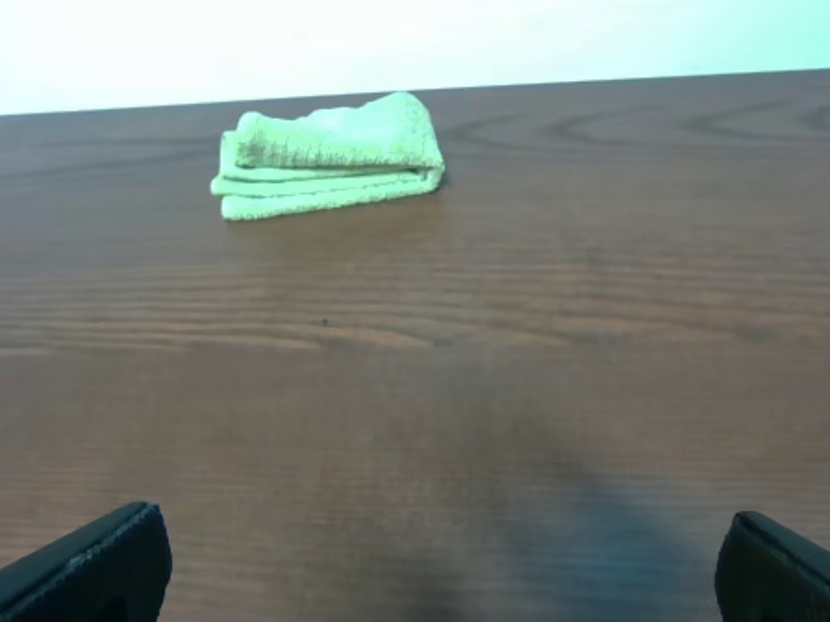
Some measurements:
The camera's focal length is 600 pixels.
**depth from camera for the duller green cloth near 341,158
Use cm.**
The duller green cloth near 341,158 has a depth from the camera of 42.9 centimetres.

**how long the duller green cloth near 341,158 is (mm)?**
The length of the duller green cloth near 341,158 is about 161 millimetres.

